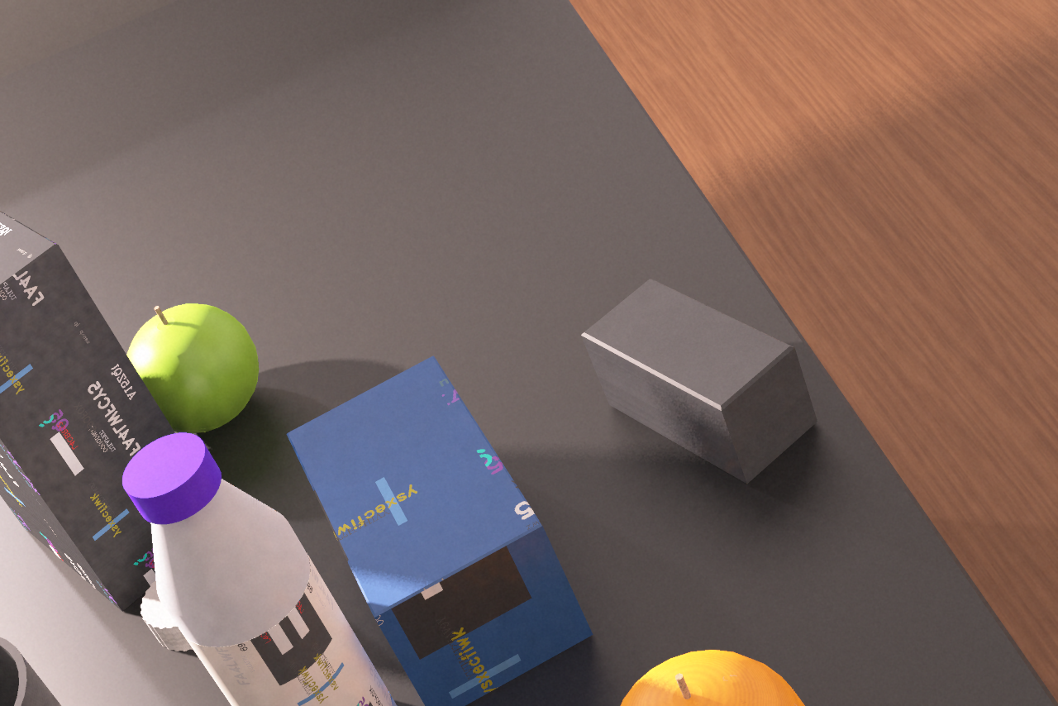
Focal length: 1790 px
Looking through the camera, the box seen at column 439, row 537 is about 66.9 centimeters away.
The distance between the lens and pixel column 666, row 671 is 59.0 centimeters.
The estimated depth of the bottle seen at column 245, row 587 from the camera is 60.6 centimeters.
